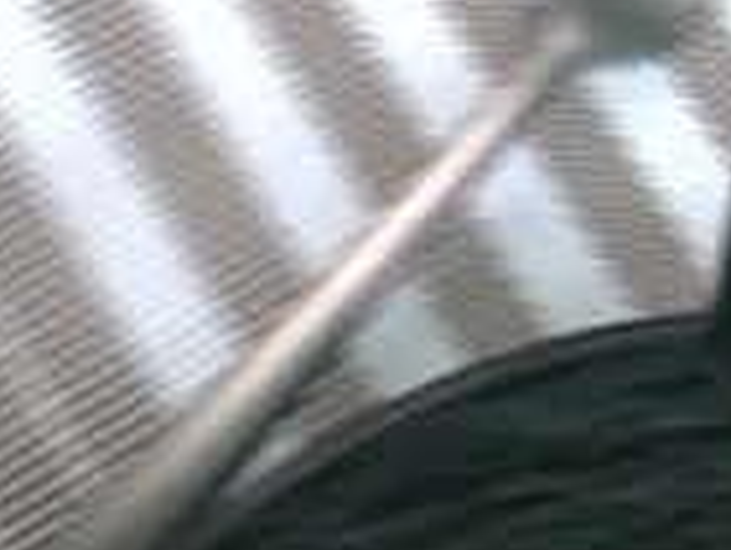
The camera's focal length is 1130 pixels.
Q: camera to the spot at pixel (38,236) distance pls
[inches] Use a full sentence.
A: The depth of the spot at pixel (38,236) is 4.9 inches.
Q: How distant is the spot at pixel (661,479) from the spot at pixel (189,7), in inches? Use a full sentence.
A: The spot at pixel (661,479) lies at a distance from the spot at pixel (189,7) of about 2.9 inches.
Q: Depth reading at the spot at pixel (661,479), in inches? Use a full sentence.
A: The spot at pixel (661,479) is at a depth of 4.8 inches.
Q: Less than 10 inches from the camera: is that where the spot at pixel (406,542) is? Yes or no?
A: yes
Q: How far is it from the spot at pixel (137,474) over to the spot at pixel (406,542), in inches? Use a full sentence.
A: The real-world distance between the spot at pixel (137,474) and the spot at pixel (406,542) is approximately 1.2 inches.
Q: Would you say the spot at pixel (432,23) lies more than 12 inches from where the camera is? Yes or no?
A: no
